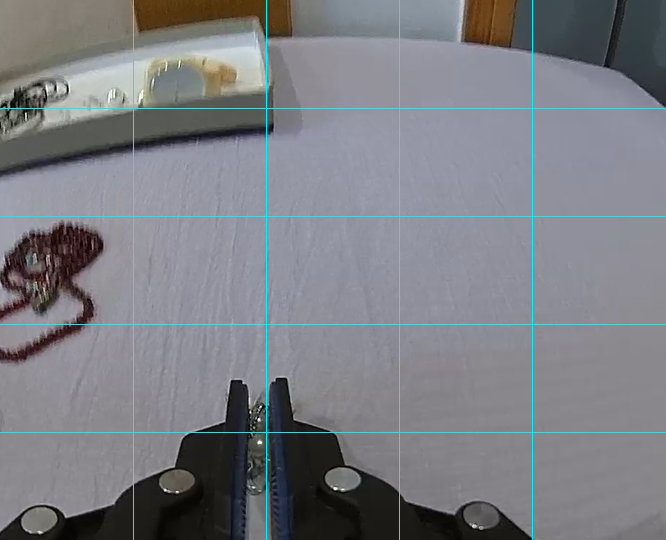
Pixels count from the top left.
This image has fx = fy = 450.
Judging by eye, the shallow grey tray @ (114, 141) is 24.3 cm from the camera.
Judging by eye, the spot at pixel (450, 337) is 15.9 cm from the camera.
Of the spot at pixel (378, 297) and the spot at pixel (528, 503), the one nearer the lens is the spot at pixel (528, 503).
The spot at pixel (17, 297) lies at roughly 16.3 cm from the camera.
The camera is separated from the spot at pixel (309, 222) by 20.2 cm.
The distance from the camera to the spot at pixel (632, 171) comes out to 26.2 cm.
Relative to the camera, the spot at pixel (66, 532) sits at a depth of 5.4 cm.
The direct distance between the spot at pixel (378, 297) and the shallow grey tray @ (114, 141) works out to 18.9 cm.
